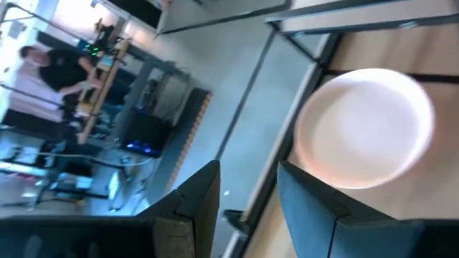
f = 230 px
Q1. What is the fingertip distance to the off-white plate @ 366,122, in inches?
A1. 12.3

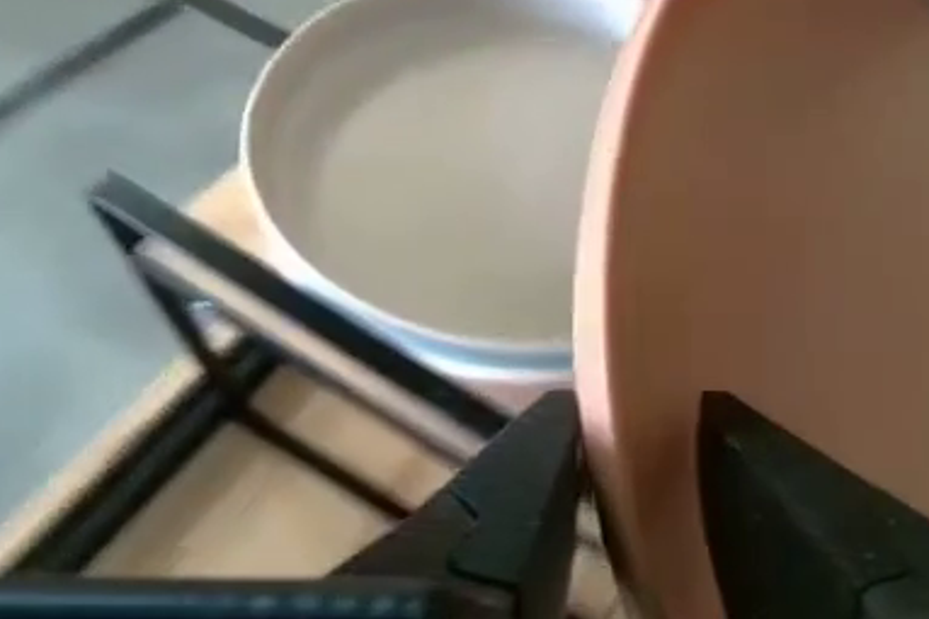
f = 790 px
Q2. What is the fingertip distance to the off-white plate @ 423,100, in inches?
A2. 9.6

